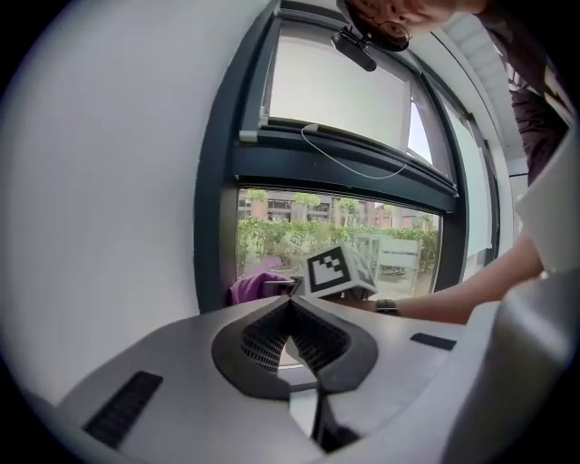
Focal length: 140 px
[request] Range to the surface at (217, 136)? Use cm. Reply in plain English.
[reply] The range from the camera to the surface at (217, 136) is 17.9 cm.
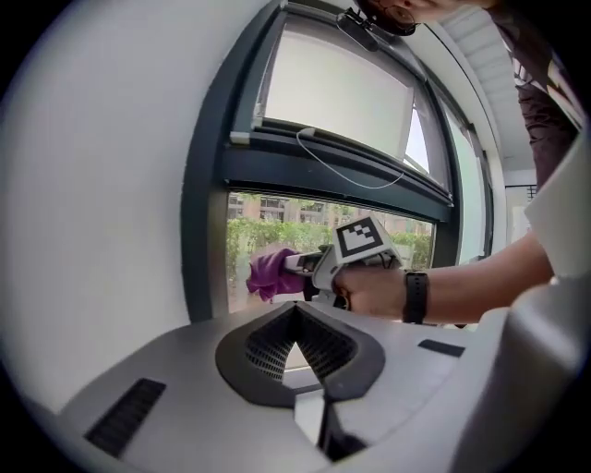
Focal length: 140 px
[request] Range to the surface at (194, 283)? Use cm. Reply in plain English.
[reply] The range from the camera to the surface at (194, 283) is 17.1 cm.
